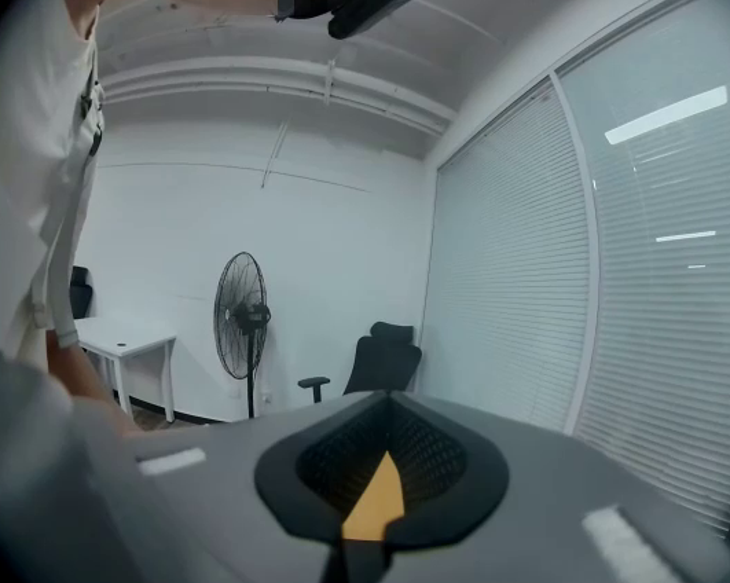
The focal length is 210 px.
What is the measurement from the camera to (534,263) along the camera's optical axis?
660 mm

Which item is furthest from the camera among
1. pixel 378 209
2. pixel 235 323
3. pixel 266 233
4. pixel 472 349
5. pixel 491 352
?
pixel 378 209

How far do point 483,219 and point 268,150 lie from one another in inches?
70.86

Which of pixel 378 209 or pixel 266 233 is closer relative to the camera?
pixel 266 233

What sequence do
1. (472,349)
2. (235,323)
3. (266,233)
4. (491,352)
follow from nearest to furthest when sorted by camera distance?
(491,352) → (472,349) → (235,323) → (266,233)

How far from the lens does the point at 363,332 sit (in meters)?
1.687

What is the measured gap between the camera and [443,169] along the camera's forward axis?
1447mm

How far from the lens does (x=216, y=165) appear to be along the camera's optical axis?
1.464 metres

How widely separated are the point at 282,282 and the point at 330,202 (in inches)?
29.67

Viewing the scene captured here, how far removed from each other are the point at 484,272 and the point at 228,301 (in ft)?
5.543

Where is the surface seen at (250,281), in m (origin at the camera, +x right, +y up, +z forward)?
(-0.837, 0.075, 1.446)

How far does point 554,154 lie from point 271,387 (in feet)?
7.357

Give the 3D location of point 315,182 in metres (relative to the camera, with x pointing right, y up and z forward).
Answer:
(-0.430, 0.916, 1.631)

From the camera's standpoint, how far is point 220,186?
1.478 meters

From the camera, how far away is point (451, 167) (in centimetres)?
133.2

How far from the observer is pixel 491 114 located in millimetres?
863

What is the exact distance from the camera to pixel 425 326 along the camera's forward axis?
1447 millimetres

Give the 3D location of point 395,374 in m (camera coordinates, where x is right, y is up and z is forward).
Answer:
(0.207, -0.592, 1.402)

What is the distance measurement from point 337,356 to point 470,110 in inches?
84.32

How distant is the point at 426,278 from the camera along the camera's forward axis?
149.8 centimetres

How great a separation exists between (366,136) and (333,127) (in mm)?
325

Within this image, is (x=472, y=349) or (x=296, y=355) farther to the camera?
(x=296, y=355)
